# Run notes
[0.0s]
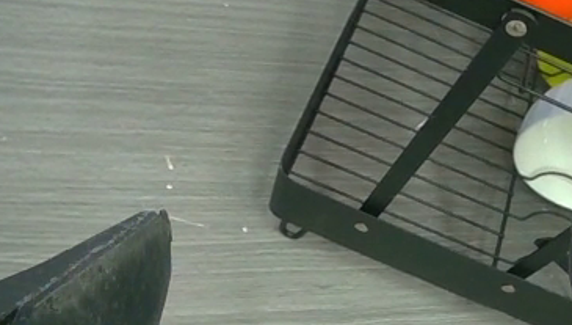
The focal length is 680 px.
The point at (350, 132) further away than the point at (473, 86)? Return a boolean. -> True
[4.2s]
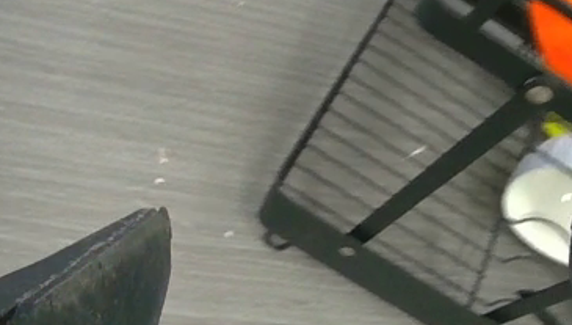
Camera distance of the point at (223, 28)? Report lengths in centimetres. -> Close to 51.3 centimeters.
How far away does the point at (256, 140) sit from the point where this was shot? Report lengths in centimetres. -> I'd say 47.9 centimeters.
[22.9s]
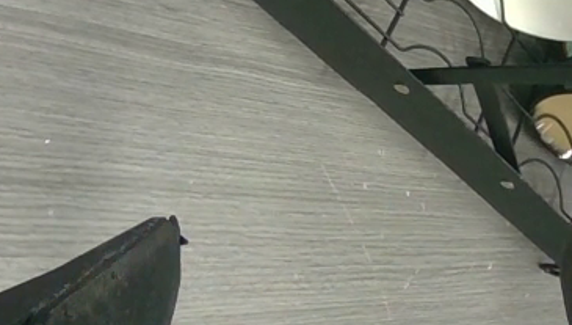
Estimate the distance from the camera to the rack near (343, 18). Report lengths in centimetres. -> Estimated at 29.8 centimeters.
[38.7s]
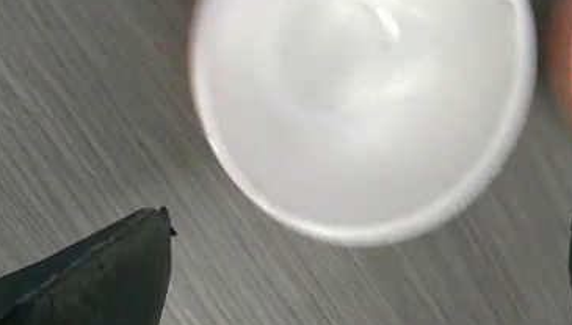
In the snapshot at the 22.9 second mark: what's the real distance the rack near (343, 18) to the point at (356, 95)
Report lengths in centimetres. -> Straight line: 9.5 centimeters.
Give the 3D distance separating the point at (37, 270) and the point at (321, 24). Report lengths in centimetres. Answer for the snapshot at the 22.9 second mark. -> It comes to 16.3 centimeters.
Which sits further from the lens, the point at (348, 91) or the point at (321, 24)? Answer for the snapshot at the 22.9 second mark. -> It's the point at (348, 91).
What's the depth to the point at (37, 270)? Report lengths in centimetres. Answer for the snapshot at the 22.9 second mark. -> It's roughly 30.3 centimeters from the lens.
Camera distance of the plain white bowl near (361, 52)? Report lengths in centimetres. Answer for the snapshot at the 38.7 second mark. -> 26.4 centimeters.
